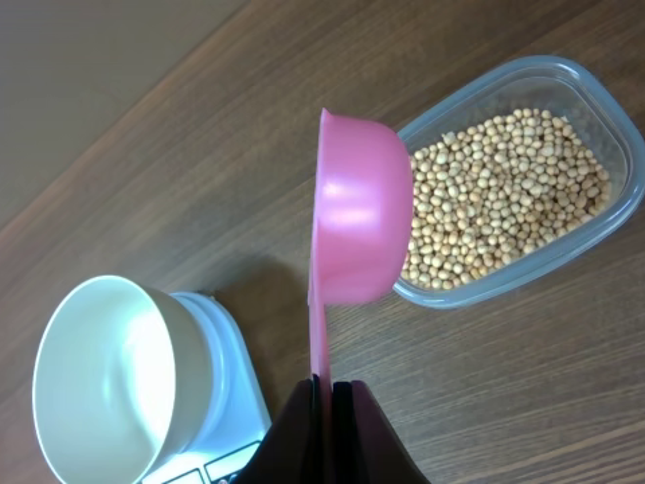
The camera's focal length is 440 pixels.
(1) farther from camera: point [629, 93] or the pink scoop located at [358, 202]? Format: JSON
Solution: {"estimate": "point [629, 93]"}
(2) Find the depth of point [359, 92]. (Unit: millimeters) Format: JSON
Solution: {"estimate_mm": 391}
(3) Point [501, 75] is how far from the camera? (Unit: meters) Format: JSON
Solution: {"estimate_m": 0.257}
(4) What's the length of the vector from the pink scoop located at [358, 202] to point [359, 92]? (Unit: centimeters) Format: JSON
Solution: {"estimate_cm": 30.9}
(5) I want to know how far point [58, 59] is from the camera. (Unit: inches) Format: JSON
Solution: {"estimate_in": 18.2}
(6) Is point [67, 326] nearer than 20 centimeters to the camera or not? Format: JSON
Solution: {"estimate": false}
